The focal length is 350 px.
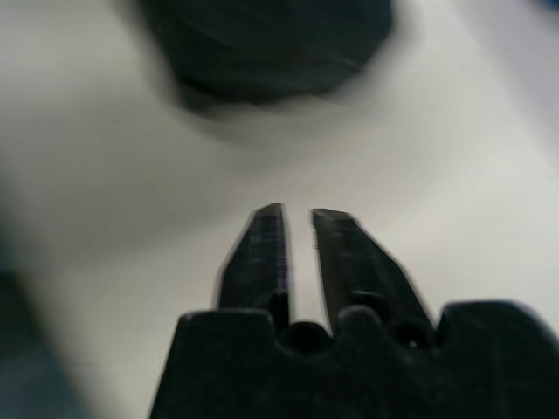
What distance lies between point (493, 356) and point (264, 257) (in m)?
0.04

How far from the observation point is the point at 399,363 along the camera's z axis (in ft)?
0.17

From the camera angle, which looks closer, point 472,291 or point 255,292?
point 255,292

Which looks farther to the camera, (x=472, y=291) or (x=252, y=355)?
(x=472, y=291)

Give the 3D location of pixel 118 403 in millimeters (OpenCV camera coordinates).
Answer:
(-60, 75, 130)

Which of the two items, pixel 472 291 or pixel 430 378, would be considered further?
pixel 472 291

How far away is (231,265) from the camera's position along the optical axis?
7.3cm

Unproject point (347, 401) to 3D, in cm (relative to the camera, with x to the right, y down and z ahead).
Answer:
(0.9, 2.6, 4.6)

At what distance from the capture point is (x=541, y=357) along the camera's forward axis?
52mm

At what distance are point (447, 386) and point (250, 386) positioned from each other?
28 mm

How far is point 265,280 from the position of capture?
69mm

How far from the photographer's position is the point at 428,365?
52mm

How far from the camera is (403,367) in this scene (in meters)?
0.05

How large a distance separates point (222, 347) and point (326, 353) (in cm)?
1.6

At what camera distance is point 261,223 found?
8.9 cm

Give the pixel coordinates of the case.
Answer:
(272, 44)

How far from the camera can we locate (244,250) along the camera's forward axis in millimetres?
77

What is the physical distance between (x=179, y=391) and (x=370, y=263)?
4.6 centimetres
